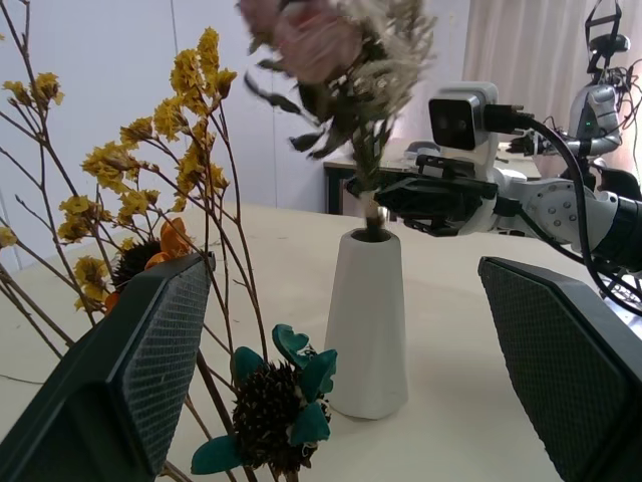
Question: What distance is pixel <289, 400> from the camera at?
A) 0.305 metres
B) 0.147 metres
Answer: B

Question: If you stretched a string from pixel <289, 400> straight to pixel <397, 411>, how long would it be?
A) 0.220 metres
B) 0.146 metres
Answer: A

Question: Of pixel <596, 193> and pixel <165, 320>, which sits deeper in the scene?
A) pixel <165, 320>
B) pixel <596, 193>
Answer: B

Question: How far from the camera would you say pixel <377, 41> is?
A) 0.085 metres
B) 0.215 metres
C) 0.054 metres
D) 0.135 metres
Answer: B

